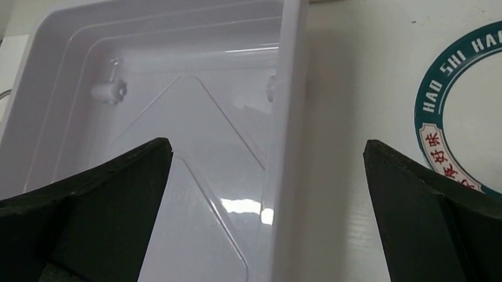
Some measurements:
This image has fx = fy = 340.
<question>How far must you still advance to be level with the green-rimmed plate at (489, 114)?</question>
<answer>10.3 cm.</answer>
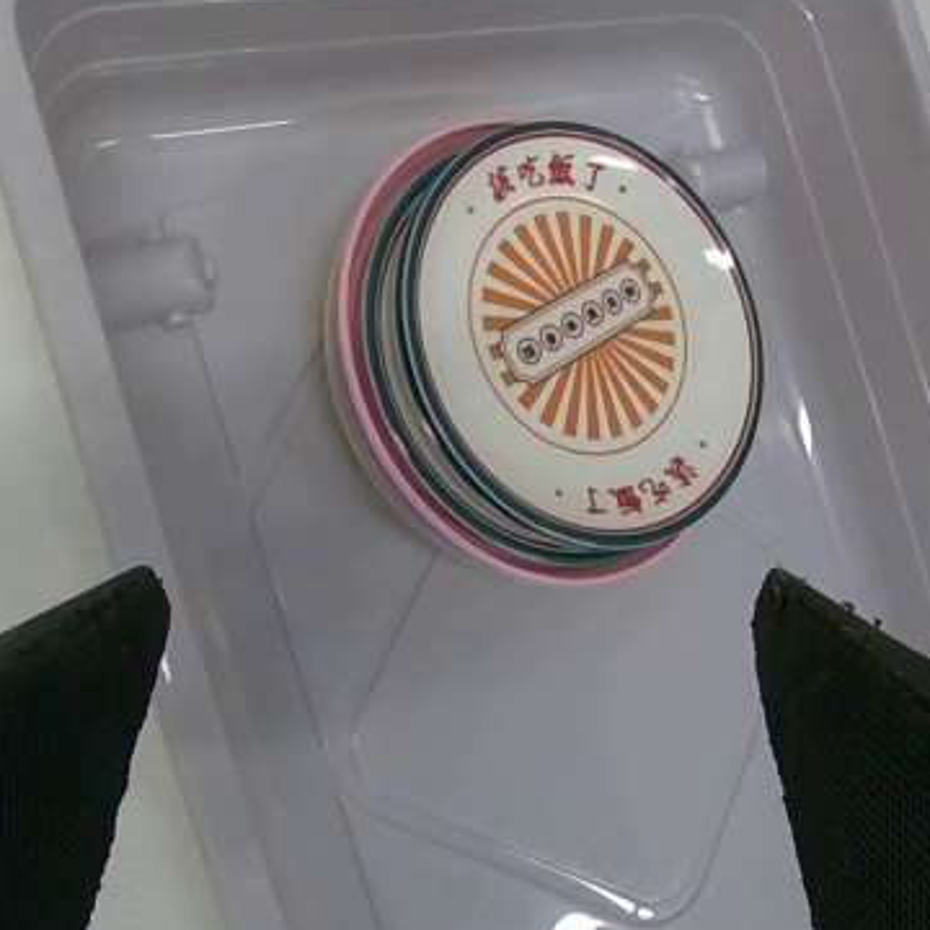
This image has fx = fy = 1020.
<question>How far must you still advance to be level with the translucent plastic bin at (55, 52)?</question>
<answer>23.0 cm.</answer>
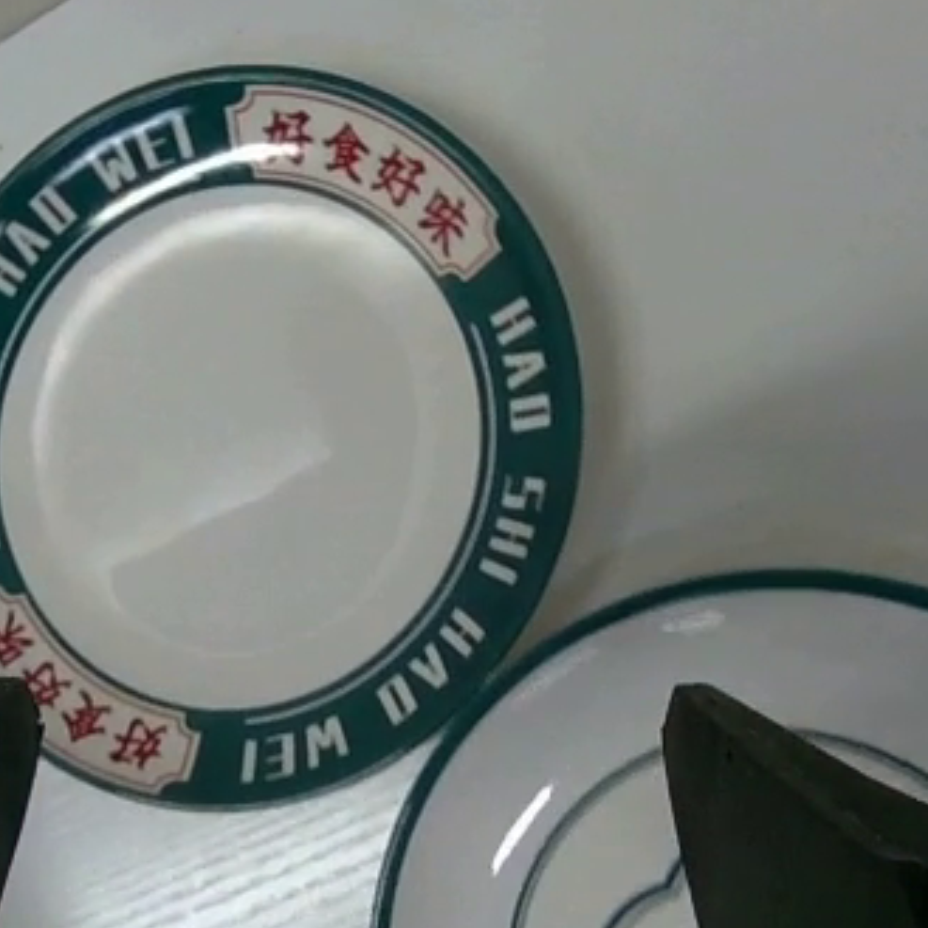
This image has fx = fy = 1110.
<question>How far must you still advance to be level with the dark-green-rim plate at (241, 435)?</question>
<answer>12.2 cm.</answer>
